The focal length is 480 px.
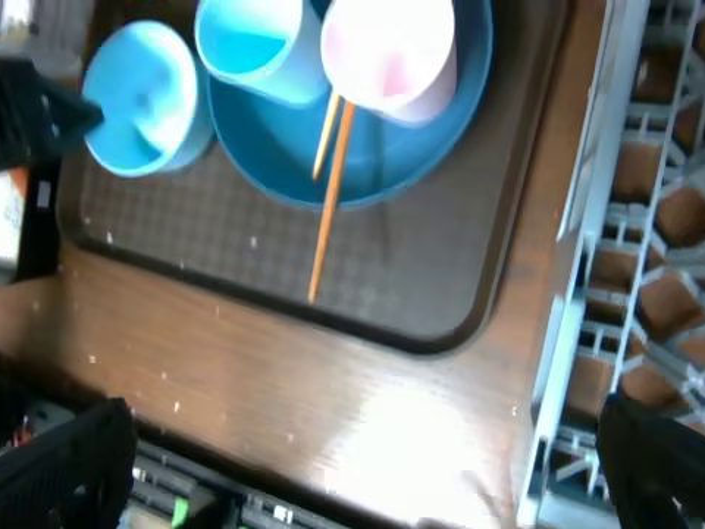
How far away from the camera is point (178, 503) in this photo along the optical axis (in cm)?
39.6

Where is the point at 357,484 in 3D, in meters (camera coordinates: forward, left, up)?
(0.359, -0.004, -0.166)

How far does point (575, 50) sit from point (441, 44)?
115mm

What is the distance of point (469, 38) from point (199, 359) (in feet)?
1.064

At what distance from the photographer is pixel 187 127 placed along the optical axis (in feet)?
1.241

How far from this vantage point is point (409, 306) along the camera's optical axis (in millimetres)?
343

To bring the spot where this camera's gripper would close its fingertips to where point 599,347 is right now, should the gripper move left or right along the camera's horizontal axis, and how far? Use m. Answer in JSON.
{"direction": "right", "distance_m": 0.148}

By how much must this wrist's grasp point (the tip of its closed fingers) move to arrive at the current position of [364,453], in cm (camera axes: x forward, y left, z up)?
(26.2, -0.9, -10.7)

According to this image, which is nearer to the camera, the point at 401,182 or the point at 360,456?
the point at 401,182

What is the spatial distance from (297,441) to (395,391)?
0.306ft

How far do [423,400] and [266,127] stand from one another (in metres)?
0.239

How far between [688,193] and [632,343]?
94mm

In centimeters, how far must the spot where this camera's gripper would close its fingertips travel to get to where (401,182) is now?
22.2

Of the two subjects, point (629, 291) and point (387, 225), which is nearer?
point (629, 291)

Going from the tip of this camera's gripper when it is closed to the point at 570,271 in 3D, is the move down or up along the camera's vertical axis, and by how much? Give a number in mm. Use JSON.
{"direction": "up", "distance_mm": 31}

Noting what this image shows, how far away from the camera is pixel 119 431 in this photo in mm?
90

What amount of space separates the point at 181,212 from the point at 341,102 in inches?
6.68

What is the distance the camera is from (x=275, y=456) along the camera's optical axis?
0.384 metres

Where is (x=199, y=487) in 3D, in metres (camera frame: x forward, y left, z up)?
(0.390, 0.126, -0.182)

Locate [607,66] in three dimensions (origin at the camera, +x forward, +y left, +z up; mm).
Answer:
(246, -134, 104)

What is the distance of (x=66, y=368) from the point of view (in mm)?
466

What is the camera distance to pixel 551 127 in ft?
1.015

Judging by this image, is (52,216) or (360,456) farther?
(52,216)

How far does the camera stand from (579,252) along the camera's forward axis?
0.214m

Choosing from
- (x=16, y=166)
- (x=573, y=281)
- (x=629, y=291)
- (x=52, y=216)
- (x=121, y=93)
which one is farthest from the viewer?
(x=52, y=216)

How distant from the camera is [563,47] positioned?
30.7 centimetres

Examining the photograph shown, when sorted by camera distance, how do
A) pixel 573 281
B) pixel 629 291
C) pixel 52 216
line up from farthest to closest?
1. pixel 52 216
2. pixel 629 291
3. pixel 573 281
